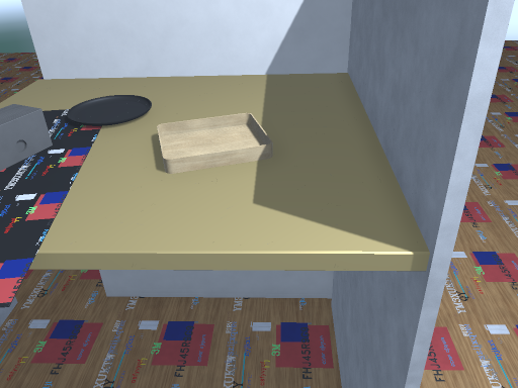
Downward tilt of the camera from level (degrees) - 31°
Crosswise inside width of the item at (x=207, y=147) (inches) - 5.7 in
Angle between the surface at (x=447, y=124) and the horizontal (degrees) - 90°
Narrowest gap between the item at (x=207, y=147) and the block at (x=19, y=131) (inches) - 7.3 in
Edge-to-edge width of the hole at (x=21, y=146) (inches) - 0.8 in
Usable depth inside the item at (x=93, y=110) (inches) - 0.4 in
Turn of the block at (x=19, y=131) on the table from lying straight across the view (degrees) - 64°
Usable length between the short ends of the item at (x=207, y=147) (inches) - 6.7 in
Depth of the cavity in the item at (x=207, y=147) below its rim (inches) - 0.9 in
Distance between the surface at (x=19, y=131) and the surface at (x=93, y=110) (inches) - 8.6 in
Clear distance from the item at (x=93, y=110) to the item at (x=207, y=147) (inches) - 3.8 in
